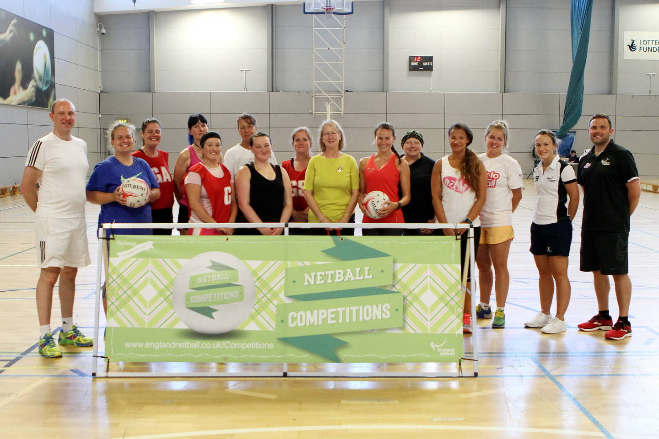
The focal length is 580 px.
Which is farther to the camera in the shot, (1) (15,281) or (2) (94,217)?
(2) (94,217)

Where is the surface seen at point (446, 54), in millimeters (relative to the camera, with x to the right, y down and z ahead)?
(4117, -5825, 20312)

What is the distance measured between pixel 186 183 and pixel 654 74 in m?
21.4

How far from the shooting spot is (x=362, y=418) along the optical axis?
3.09 meters

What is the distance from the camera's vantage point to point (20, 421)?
3.04 metres

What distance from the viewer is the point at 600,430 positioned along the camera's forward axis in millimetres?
2969

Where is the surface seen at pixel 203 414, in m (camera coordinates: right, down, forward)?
(-0.69, 1.06, 3.15)

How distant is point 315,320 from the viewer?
3.56 m

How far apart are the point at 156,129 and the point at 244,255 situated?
1.56 meters

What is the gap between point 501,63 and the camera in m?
20.3

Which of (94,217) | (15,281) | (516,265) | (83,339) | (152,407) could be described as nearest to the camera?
(152,407)

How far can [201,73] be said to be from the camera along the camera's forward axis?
20.4 m

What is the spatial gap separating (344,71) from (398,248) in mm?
17474

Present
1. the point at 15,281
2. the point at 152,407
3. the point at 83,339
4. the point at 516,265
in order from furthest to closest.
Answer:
the point at 516,265 → the point at 15,281 → the point at 83,339 → the point at 152,407

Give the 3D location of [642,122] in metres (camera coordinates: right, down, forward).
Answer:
(11.31, -3.50, 20.86)

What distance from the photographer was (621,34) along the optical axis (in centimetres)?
2031

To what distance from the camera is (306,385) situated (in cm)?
355

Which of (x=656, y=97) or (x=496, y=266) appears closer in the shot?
(x=496, y=266)

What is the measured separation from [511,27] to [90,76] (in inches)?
582

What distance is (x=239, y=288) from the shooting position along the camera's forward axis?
11.8ft

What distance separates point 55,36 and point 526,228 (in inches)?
585

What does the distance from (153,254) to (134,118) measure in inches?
722
